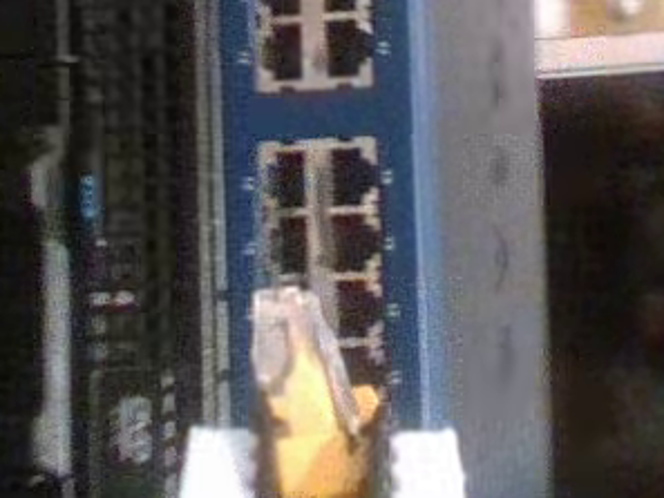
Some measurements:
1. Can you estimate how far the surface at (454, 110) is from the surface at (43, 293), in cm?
10.7 centimeters
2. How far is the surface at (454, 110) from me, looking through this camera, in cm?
33.0 centimeters
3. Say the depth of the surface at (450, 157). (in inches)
12.8 inches
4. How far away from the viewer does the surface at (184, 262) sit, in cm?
29.3 centimeters
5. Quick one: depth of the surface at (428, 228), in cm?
29.8 centimeters
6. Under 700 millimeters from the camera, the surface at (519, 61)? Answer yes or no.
yes
